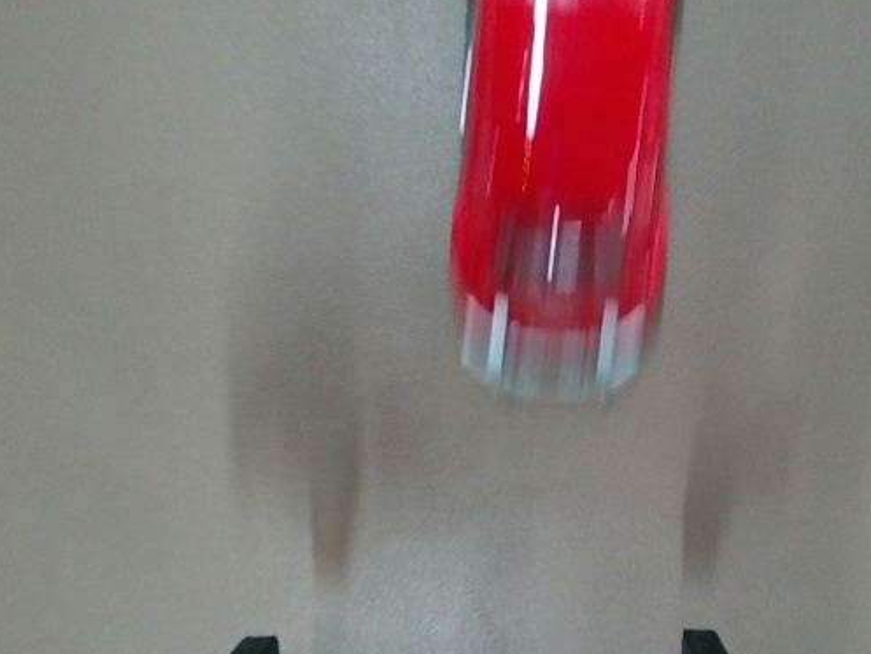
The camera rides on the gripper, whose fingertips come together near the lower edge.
**Question:** Robot, how far are your fingertips from the red beetle toy?
**Answer:** 10.1 cm

